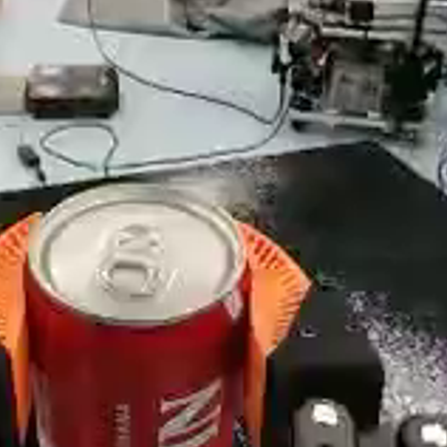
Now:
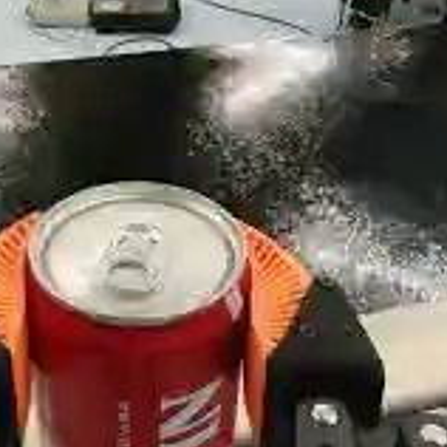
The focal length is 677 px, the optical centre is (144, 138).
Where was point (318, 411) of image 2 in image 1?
on the gripper
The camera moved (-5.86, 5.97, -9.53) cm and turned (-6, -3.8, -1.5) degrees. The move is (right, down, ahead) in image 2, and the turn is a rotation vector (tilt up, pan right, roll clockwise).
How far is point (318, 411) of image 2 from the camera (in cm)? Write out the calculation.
Match in image 1: it moves with the camera, so can't triangulate
Estimated depth ≈ 12.9 cm
